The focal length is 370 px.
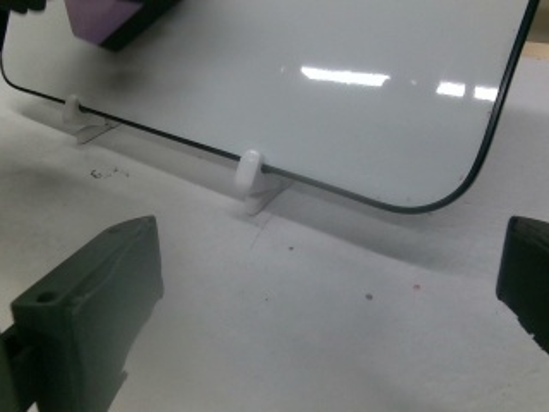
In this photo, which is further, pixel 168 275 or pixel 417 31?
pixel 168 275

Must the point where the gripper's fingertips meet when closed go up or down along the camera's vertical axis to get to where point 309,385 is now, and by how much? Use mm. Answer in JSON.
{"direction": "down", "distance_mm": 60}

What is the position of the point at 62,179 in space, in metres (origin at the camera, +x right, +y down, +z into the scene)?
(-0.144, -0.018, 0.261)

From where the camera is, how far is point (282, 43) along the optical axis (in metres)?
0.192

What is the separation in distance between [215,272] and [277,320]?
0.042m

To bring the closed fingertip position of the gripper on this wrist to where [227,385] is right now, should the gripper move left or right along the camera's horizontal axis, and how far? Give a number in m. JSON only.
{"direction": "left", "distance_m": 0.033}

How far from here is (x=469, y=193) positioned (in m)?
0.202

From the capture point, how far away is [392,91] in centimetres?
16.3

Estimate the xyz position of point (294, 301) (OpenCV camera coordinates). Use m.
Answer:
(0.009, 0.042, 0.166)

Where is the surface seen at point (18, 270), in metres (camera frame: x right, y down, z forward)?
(-0.134, 0.034, 0.202)

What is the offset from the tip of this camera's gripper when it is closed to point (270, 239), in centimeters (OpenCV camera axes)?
(-1.7, 1.1, 8.3)

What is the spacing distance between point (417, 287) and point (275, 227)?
7.8cm

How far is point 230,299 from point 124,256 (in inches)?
3.96

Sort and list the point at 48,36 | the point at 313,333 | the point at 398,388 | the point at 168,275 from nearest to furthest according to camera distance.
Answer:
the point at 398,388 < the point at 313,333 < the point at 168,275 < the point at 48,36

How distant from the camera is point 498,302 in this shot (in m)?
0.151

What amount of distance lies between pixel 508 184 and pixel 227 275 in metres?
0.163

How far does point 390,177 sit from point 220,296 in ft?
0.307

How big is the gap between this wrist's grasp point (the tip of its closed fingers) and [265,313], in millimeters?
68

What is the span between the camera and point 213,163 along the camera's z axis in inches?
9.89

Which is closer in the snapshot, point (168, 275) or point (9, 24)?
point (168, 275)

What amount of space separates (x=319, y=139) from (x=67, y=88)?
0.706ft

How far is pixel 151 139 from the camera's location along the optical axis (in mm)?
285

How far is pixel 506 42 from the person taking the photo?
5.54 inches

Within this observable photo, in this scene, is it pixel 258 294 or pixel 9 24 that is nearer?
pixel 258 294

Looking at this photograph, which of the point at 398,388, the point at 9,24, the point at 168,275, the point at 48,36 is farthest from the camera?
the point at 9,24

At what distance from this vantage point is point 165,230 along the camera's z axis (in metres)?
0.210

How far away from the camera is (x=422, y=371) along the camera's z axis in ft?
0.446
